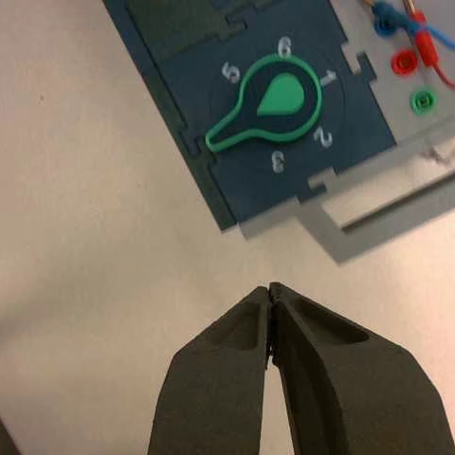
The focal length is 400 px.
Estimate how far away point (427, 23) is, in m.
0.22
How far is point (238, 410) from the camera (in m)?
0.07
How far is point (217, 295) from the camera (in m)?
0.33
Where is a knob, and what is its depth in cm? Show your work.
Location: (269, 100)
Edge pixels: (238, 93), (303, 135)
Span in pixels = √((303 − 238)² + (135 − 93)²) = 77 px
Actual span ≈ 3.9 cm
Distance from the camera = focal length × actual span ÷ span in pixels = 400 × 3.9 ÷ 77 = 20.3 cm
